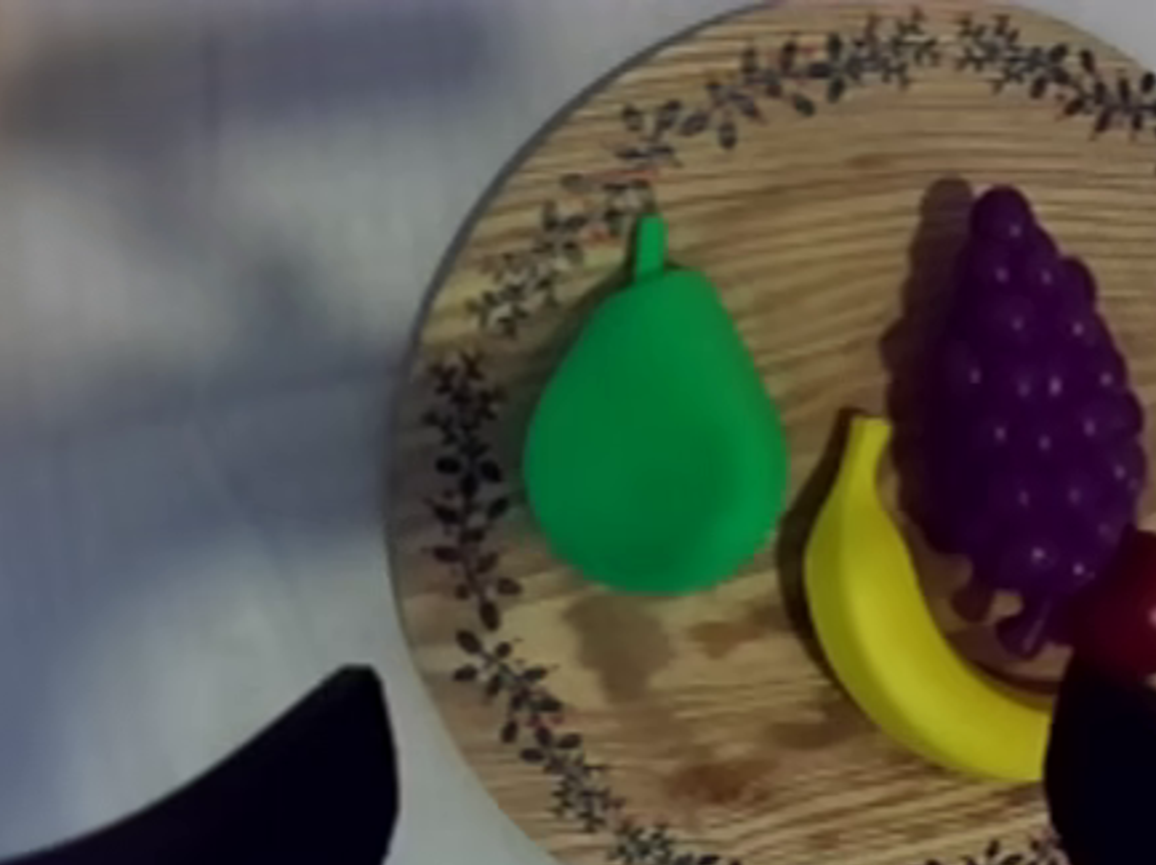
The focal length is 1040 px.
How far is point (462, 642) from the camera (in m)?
0.311
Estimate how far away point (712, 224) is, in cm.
29.5
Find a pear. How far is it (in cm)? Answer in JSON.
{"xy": [651, 445], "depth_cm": 26.1}
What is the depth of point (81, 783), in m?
0.305
